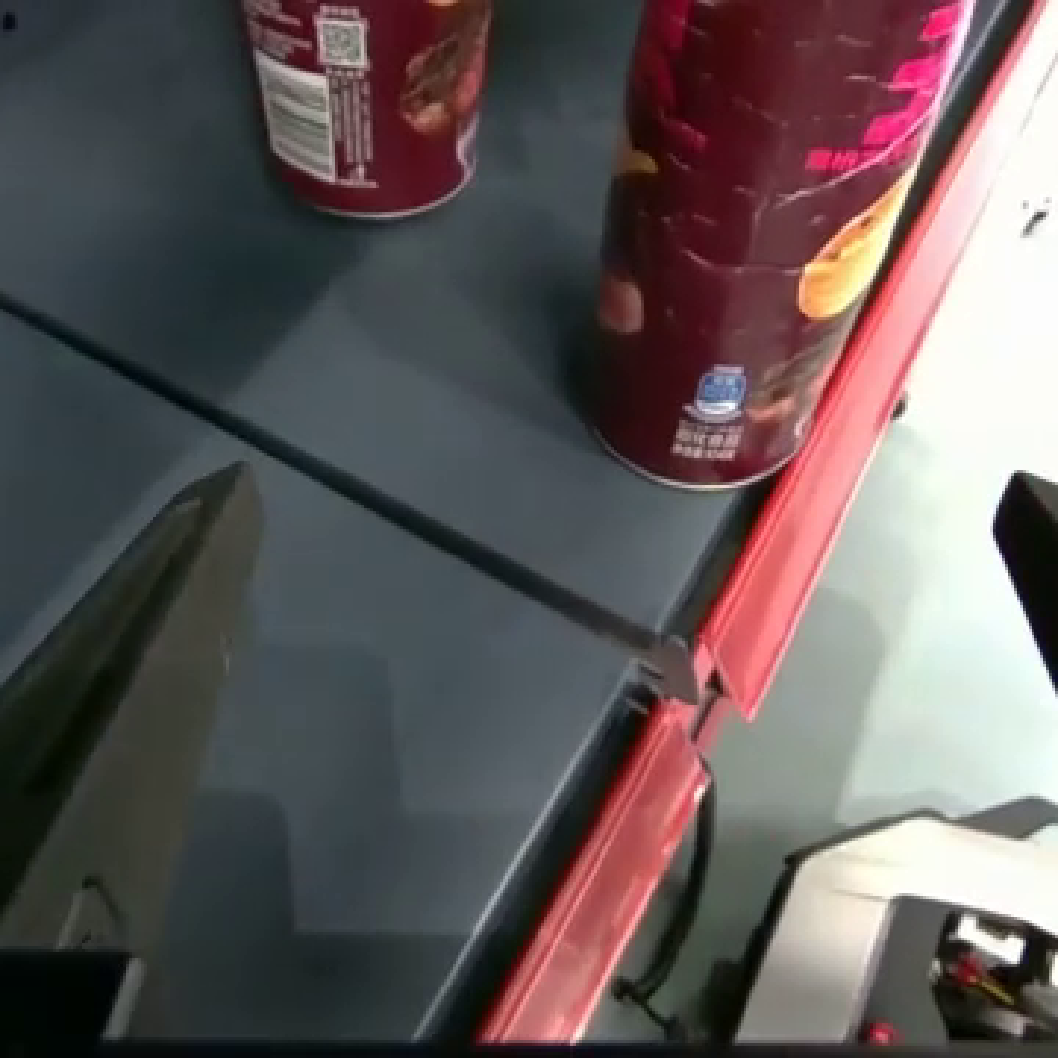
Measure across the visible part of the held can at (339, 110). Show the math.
Actual size ~ 5.9 cm
Edges: (263, 110), (477, 110)
Size in pixels = 477 - 263 = 214 px
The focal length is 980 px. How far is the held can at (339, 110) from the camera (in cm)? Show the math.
Distance from the camera = focal length * actual size / size in pixels = 980 * 5.9 / 214 = 27.0 cm
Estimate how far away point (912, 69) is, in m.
0.168
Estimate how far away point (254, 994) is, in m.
0.203
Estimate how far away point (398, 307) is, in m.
0.294
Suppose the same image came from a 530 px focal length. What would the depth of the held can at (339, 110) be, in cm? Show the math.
Distance from the camera = focal length * actual size / size in pixels = 530 * 5.9 / 214 = 14.6 cm
